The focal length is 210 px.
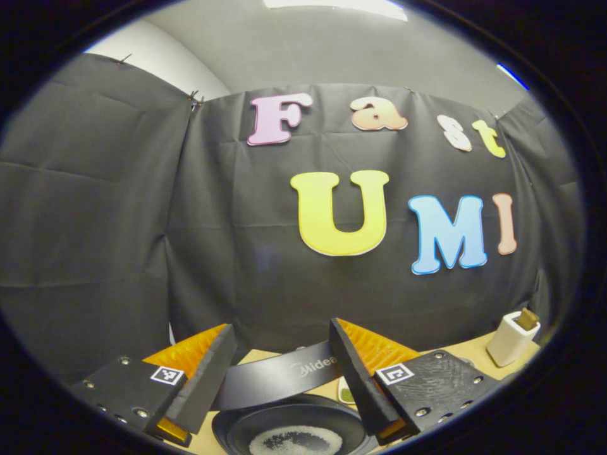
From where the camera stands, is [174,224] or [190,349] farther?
[174,224]

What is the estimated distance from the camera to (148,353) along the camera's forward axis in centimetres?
46.0

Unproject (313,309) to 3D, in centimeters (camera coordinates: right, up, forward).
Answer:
(4.0, -32.8, 65.4)

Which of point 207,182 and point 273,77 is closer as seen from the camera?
point 207,182

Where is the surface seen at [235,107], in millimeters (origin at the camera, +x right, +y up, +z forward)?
(-330, 708, 826)

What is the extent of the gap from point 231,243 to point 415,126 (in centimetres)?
98.7

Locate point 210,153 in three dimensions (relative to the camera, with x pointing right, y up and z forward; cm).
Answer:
(-41.8, 39.1, 79.4)

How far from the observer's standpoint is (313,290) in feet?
2.175

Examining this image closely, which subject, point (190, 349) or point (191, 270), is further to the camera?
point (191, 270)

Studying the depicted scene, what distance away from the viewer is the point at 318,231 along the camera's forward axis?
2.214 ft

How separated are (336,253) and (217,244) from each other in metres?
0.437

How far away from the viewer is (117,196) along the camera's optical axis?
492 mm

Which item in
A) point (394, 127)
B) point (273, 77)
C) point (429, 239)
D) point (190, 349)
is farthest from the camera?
point (273, 77)

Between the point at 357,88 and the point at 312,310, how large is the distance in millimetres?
1188

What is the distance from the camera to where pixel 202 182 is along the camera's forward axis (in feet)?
2.475

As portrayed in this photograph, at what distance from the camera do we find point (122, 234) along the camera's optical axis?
0.507 metres

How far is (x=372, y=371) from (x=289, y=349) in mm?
730

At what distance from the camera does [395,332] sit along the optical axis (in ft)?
1.981

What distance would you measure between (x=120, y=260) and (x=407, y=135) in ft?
4.131

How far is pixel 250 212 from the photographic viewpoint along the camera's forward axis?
2.363 feet

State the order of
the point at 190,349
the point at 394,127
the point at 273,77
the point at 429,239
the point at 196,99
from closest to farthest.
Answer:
1. the point at 190,349
2. the point at 429,239
3. the point at 394,127
4. the point at 196,99
5. the point at 273,77

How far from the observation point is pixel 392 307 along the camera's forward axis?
62.1 centimetres

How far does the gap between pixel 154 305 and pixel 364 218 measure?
2.875 ft
